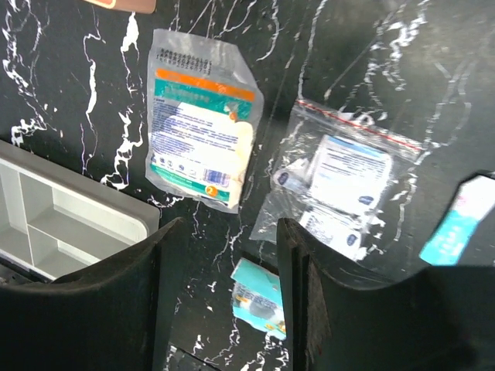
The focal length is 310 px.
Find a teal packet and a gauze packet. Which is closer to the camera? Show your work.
Teal packet: pixel (259, 297), depth ≈ 28.8 cm
Gauze packet: pixel (203, 120), depth ≈ 23.8 cm
Compare the depths: 23.8 < 28.8
Answer: gauze packet
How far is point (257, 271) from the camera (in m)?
0.276
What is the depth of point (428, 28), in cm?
17.4
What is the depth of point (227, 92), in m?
0.227
